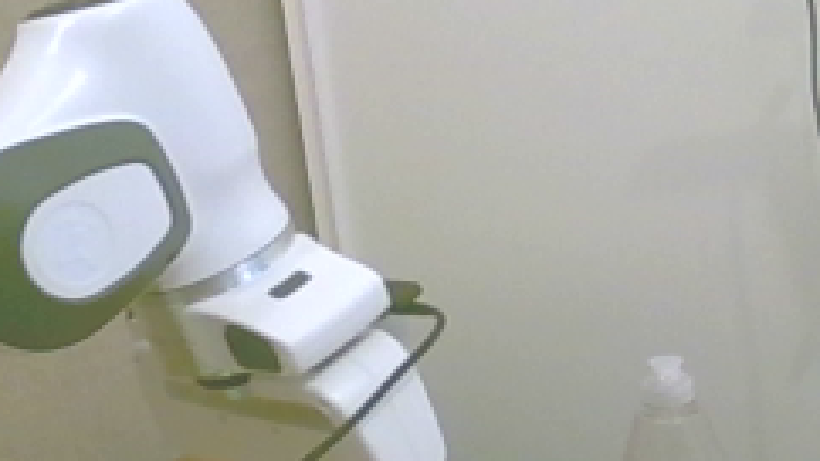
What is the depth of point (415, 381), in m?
0.608
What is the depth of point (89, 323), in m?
0.547
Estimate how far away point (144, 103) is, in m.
0.570
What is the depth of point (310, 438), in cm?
63.0
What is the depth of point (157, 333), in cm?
62.3
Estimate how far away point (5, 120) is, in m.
0.541
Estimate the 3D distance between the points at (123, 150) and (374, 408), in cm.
15.7
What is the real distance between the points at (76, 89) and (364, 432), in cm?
19.2
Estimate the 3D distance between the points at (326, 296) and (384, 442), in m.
0.070
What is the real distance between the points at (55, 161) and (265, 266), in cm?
12.0
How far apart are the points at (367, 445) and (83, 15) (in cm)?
22.2
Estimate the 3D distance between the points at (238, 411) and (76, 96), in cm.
18.9
